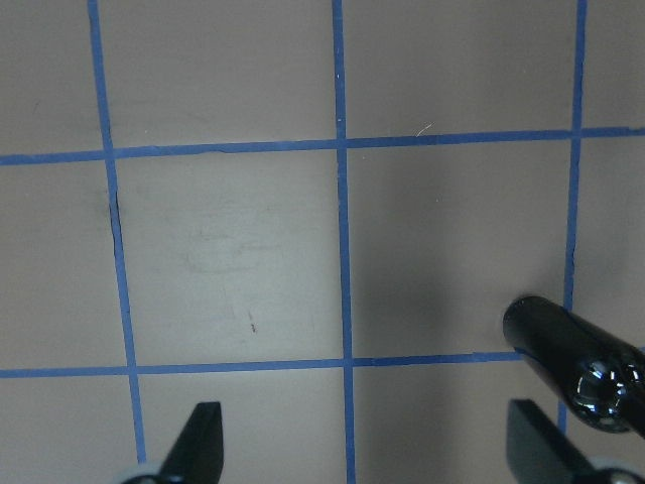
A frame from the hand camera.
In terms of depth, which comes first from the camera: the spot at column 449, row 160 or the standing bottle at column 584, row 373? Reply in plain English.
Depth-wise, of the spot at column 449, row 160 and the standing bottle at column 584, row 373, the nearer is the standing bottle at column 584, row 373.

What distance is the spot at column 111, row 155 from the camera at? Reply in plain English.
The camera sees the spot at column 111, row 155 at a depth of 48.1 centimeters.

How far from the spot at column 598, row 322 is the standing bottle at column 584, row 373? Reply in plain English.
The distance of the standing bottle at column 584, row 373 from the spot at column 598, row 322 is about 18.3 centimeters.

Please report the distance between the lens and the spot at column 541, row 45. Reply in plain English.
In this image, the depth of the spot at column 541, row 45 is roughly 46.2 centimeters.

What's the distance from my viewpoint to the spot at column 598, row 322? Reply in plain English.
The z-distance from the camera to the spot at column 598, row 322 is 50.8 centimeters.

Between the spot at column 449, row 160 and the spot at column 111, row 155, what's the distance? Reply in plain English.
Measured point to point, the spot at column 449, row 160 and the spot at column 111, row 155 are 34.9 centimeters apart.

